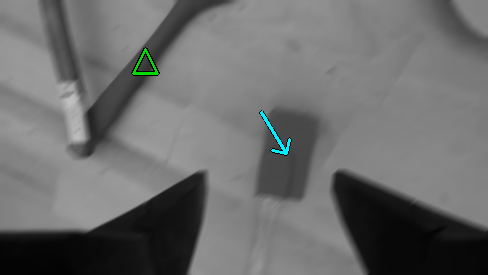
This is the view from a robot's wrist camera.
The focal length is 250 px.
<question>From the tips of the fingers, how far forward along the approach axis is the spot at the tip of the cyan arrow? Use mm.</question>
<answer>48</answer>
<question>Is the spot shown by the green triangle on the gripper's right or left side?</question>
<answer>left</answer>
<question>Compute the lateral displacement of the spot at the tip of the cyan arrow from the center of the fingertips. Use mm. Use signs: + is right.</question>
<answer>+16</answer>
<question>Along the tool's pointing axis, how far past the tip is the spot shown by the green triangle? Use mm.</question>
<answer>68</answer>
